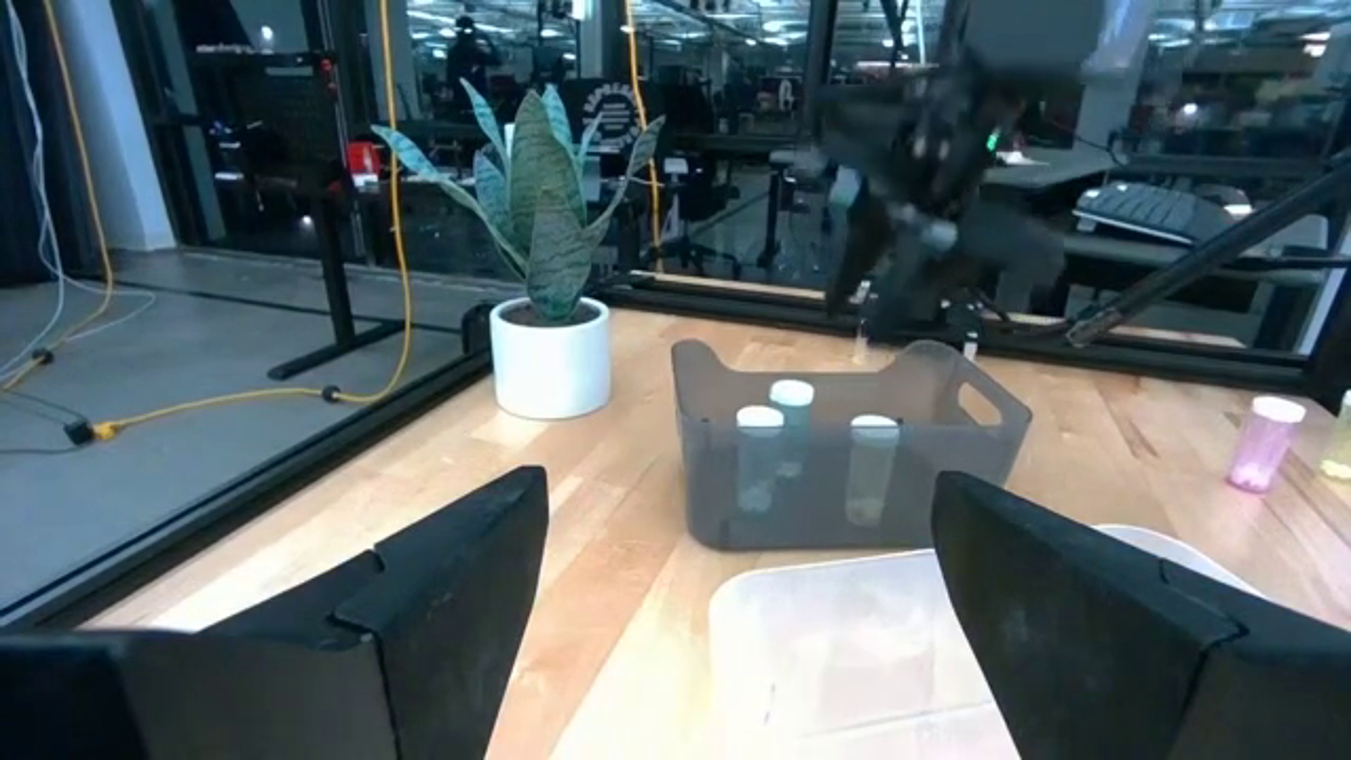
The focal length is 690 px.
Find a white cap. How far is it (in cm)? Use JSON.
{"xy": [790, 391], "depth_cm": 44.4}
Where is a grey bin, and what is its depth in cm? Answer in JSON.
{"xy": [908, 391], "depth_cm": 50.1}
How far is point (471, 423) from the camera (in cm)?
53.8
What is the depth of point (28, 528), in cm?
163.1
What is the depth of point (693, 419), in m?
0.36
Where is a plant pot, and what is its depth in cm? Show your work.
Pixel: (552, 359)
Opposite edges: (495, 358), (609, 358)
Size in the image = 609 - 495 = 114 px
Real size ≈ 9.2 cm
Depth = focal length * real size / size in the image = 690 * 9.2 / 114 = 55.7 cm
